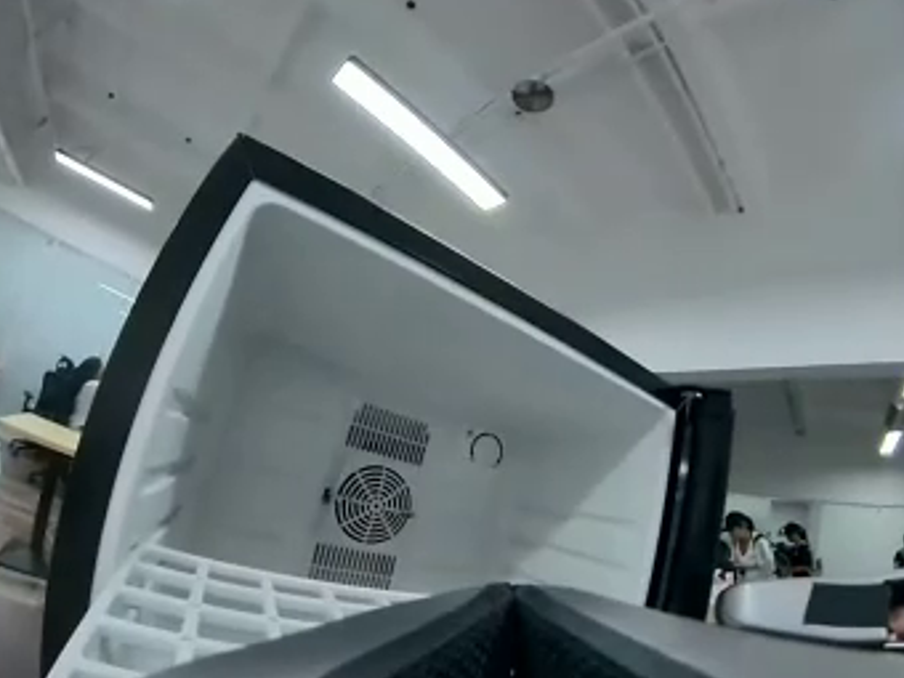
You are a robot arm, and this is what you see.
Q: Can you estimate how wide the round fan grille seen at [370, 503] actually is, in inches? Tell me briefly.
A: Best guess: 3.1 inches.
